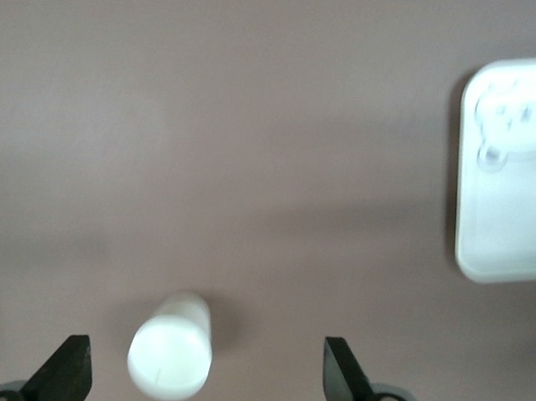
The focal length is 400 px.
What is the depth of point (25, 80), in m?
0.40
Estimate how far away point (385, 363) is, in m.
0.46
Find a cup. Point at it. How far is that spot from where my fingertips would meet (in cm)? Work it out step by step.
Where the fingertips would meet: at (207, 358), depth ~ 16.4 cm
Cup: at (169, 351), depth ~ 37.4 cm
Ahead = object depth - fingertip depth = 37.4 - 16.4 = 21.0 cm
Right of the fingertips ~ -4.8 cm
Down from the fingertips ~ 7.3 cm
Distance = sqrt(ahead**2 + right**2 + down**2) = sqrt(21.0**2 + (-4.8)**2 + 7.3**2) = 22.7 cm
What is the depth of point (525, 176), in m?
0.41
